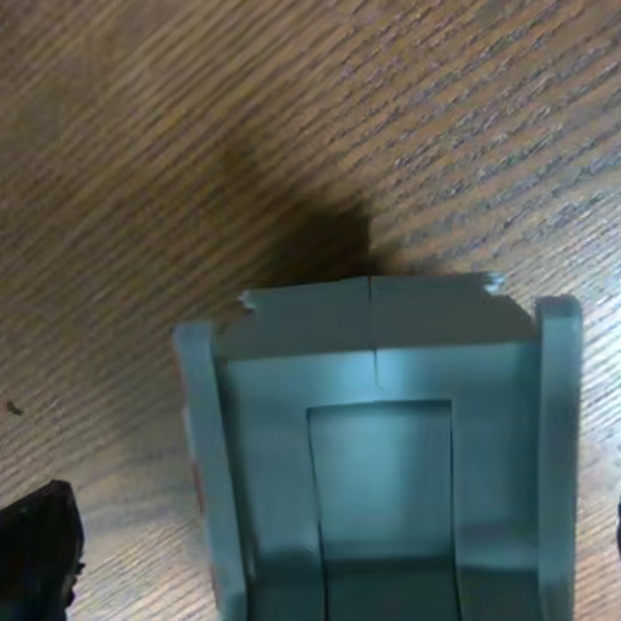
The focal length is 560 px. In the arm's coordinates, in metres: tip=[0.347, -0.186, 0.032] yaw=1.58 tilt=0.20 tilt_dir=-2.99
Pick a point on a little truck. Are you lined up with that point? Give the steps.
Little truck: pixel (375, 451)
Going straight down, the gripper lands at: (333, 513)
Offset right in the image ~ 0.005 m
Offset up in the image ~ 0.022 m
Image right, in the arm's axes = (cos(yaw), sin(yaw)) = (cos(1.58), sin(1.58)) = (-0.009, 1.000)
Image up, in the arm's axes = (-sin(yaw), cos(yaw)) = (-1.000, -0.009)
Move = offset right * image right + offset up * image up = 0.005 * (-0.009, 1.000) + 0.022 * (-1.000, -0.009) = (-0.022, 0.005) m
New position = tip + move = (0.347, -0.186) + (-0.022, 0.005) = (0.325, -0.181) m
Length of the move = sqrt((-0.022)**2 + 0.005**2) = 0.023 m
Lined up (within 0.02 m)? 0.023 >= 0.02, so no
